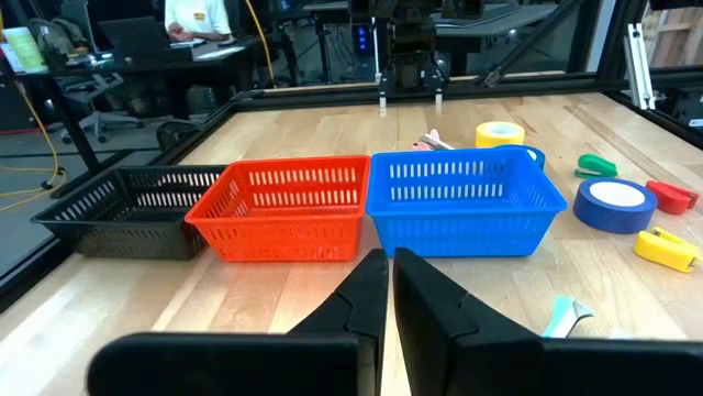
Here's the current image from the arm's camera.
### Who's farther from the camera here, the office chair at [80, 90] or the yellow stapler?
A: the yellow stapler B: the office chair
B

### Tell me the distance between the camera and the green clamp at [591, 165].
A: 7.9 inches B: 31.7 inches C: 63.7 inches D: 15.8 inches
D

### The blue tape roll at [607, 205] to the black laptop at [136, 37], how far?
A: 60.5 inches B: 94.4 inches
B

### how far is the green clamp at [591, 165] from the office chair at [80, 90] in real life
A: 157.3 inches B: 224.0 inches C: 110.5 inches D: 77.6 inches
A

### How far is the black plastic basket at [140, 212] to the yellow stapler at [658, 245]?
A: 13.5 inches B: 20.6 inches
B

